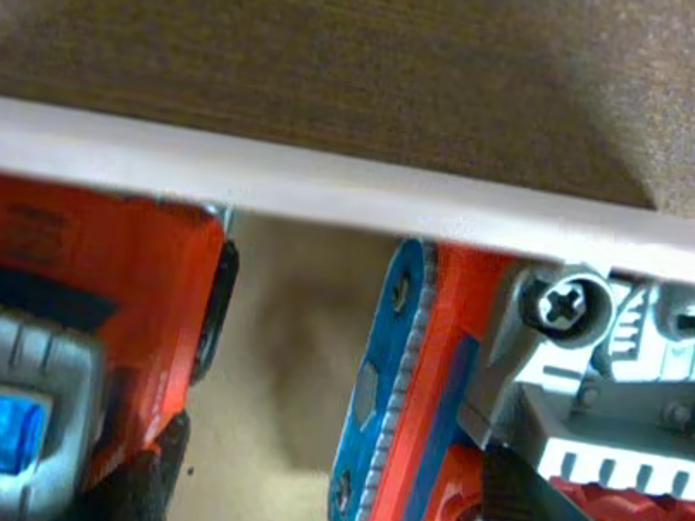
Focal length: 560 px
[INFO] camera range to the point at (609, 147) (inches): 5.9
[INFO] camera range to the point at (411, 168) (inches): 5.5
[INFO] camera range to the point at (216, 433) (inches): 5.9
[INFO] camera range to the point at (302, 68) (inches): 5.2
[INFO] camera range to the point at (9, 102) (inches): 4.6
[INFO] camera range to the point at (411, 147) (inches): 5.6
